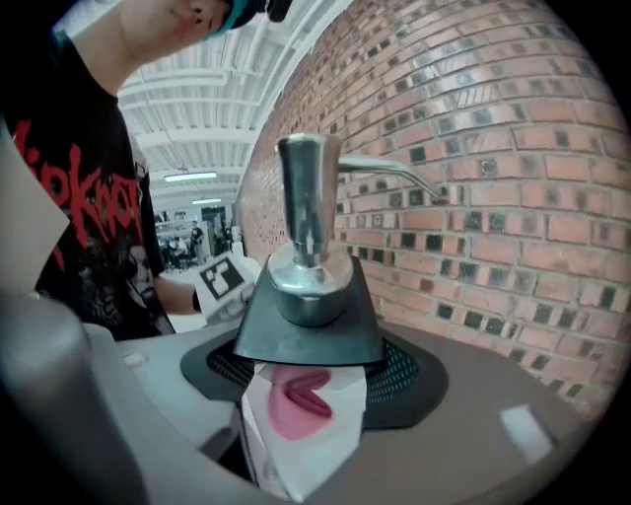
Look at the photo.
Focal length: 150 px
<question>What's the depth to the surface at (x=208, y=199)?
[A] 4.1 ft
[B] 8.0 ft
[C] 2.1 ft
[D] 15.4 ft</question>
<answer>D</answer>
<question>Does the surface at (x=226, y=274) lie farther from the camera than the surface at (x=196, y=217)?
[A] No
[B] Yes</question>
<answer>A</answer>
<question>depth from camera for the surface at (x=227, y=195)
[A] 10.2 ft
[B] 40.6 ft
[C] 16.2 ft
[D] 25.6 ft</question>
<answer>C</answer>
